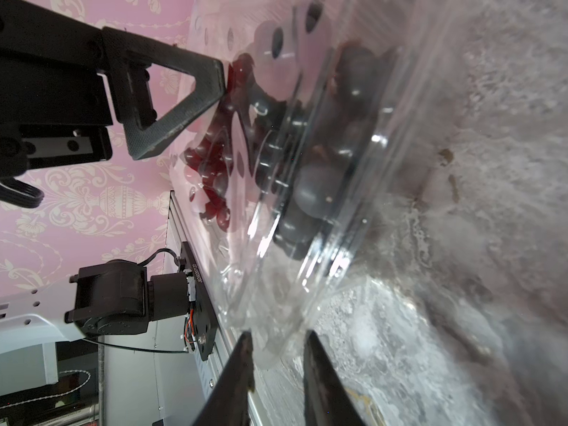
Is the distance from the camera to the spot at pixel 388,345 greater than the distance to the spot at pixel 481,206?

Yes.

How far is the spot at pixel 397,228 to the spot at pixel 388,345?

5.4 cm.

Is the spot at pixel 494,330 more remote from the camera than the spot at pixel 109,69?

No.

What depth does the camera see the spot at pixel 397,228 at?

11.6 cm.

